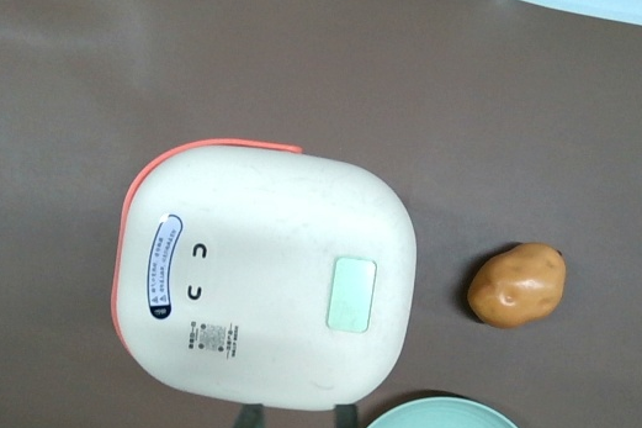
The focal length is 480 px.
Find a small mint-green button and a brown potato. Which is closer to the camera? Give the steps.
Small mint-green button: at (354, 275), depth ≈ 28.6 cm
Brown potato: at (515, 290), depth ≈ 41.1 cm
Depths: 28.6 < 41.1
Closer: small mint-green button
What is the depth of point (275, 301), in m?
0.287
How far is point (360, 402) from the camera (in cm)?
47.0
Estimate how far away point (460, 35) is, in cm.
46.3
